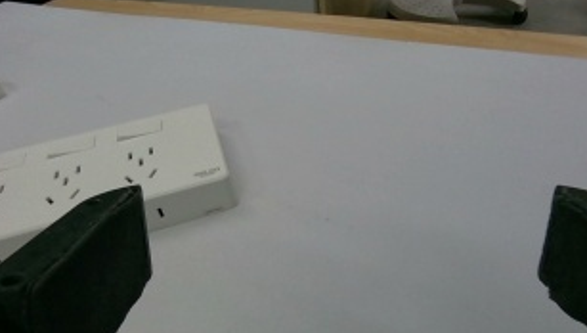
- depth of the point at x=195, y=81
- It's roughly 37.7 cm from the lens.
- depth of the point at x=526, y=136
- It's roughly 26.9 cm from the lens.
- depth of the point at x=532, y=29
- It's roughly 170.2 cm from the lens.
